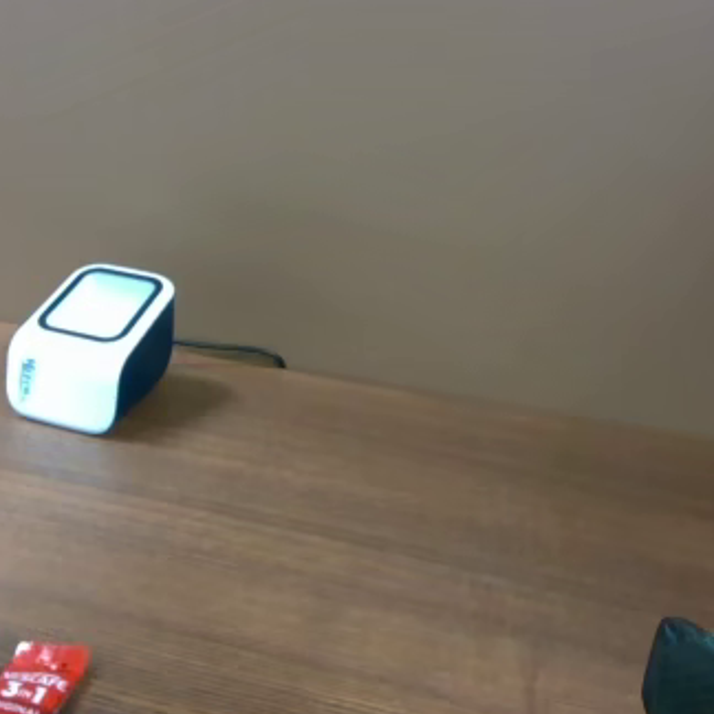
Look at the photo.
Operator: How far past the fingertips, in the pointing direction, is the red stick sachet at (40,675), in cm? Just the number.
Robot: 15.0
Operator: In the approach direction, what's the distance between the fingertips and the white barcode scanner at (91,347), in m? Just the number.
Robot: 0.389
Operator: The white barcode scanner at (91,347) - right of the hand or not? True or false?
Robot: False
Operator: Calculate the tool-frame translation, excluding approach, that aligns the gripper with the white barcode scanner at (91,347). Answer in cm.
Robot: 14.9 to the left / 10.9 down
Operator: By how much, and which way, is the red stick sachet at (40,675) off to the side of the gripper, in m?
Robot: 0.111 to the left
